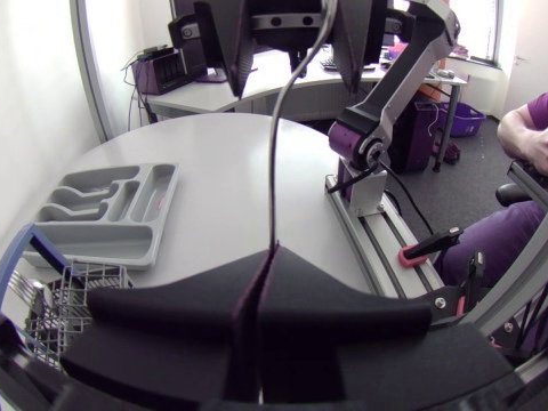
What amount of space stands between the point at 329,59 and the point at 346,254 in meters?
1.51

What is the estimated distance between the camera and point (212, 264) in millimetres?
381

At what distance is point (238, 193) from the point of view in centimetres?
50.8

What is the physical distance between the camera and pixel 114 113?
4.037 ft

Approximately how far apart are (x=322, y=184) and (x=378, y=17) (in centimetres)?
41.2

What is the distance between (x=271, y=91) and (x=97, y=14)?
113.6cm

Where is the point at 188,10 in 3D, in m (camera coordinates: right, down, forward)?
(-0.401, -0.875, 0.887)

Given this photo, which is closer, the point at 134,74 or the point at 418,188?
the point at 134,74

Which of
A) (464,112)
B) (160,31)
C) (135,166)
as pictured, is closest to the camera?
(135,166)

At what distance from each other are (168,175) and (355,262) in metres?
0.43

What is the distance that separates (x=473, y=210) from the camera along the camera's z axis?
134.0cm

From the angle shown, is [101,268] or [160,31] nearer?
[101,268]

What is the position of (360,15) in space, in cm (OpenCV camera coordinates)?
(4.2, -9.3, 9.6)

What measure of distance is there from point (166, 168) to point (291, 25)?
0.49 m

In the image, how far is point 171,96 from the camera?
1129 mm

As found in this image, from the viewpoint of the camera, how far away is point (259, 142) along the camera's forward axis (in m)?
0.67

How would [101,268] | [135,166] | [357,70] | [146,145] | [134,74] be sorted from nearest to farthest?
[357,70] → [101,268] → [135,166] → [146,145] → [134,74]

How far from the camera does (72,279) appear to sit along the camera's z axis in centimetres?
20.8

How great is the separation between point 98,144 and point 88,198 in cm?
76.7

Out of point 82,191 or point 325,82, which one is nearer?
point 82,191

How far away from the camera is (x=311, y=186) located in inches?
20.04

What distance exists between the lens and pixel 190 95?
3.601ft

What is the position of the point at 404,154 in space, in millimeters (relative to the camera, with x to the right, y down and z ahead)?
(907, -342, 1609)
